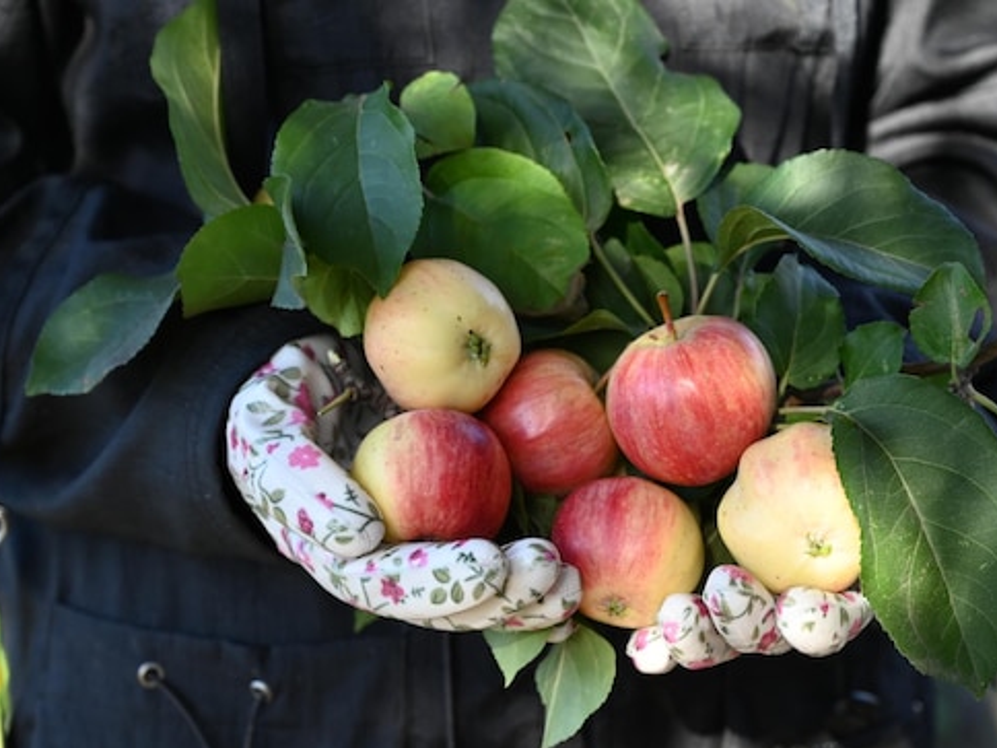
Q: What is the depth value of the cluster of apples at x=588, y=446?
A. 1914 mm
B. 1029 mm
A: B
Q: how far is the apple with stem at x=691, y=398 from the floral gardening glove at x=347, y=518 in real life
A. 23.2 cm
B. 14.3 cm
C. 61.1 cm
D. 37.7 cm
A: B
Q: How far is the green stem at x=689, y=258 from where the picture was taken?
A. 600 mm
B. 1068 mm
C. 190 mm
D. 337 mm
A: B
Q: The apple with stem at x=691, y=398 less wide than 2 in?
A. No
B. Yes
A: A
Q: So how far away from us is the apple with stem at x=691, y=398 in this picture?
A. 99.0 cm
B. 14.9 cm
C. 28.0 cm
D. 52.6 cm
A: A
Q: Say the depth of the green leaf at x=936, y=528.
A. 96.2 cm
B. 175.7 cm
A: A
